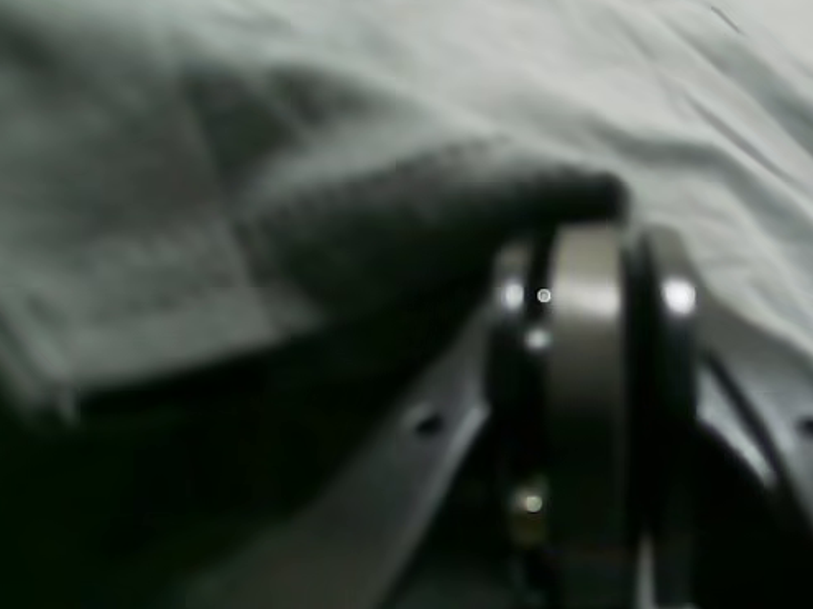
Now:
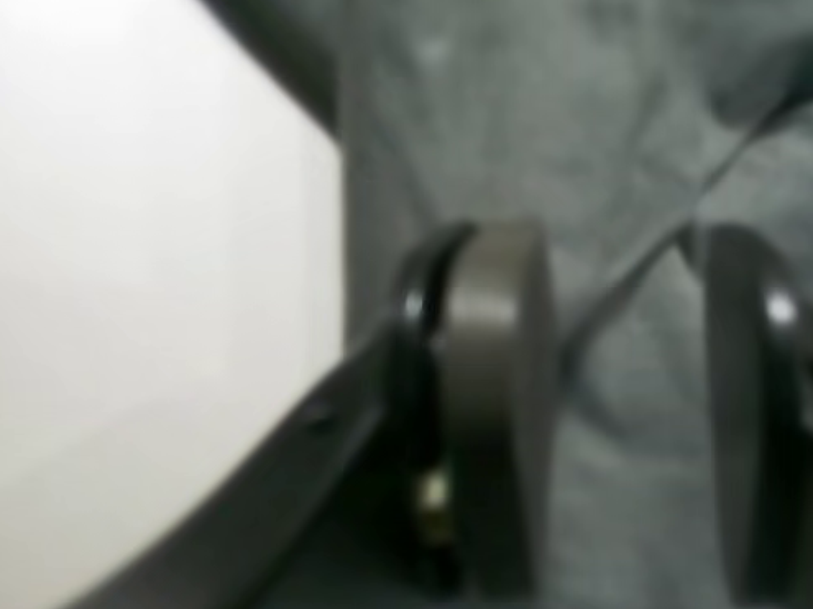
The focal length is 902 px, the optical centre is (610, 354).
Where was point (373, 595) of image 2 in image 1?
on the gripper
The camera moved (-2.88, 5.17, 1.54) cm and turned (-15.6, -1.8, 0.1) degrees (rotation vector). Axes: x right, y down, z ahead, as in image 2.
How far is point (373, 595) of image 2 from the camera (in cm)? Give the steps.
In image 1: it moves with the camera, so can't triangulate
Depth by eye: about 8.3 cm
